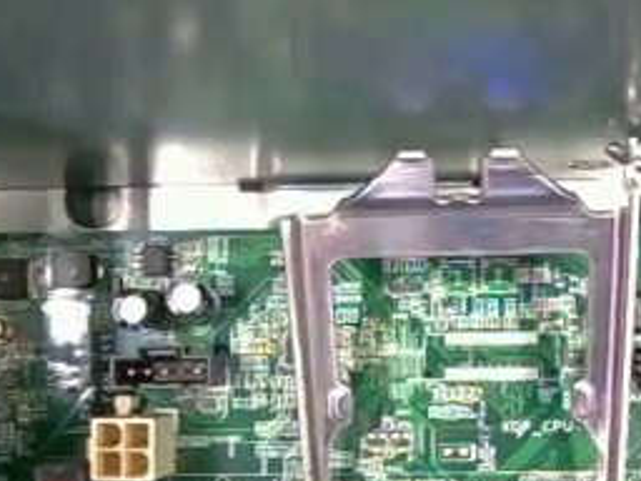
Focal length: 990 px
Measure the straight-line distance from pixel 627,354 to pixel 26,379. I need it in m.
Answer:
Measured point to point, pixel 627,354 and pixel 26,379 are 0.096 m apart.
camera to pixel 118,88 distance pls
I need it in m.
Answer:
The estimated depth of pixel 118,88 from the camera is 0.112 m.
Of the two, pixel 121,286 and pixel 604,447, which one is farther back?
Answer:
Checking pixel 121,286 against pixel 604,447, the farther from the camera turns out to be pixel 121,286.
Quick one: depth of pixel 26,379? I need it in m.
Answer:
The estimated depth of pixel 26,379 from the camera is 0.165 m.
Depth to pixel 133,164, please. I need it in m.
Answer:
Pixel 133,164 is at a depth of 0.153 m.
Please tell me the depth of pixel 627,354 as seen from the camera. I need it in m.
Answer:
In camera coordinates, pixel 627,354 has a depth of 0.134 m.
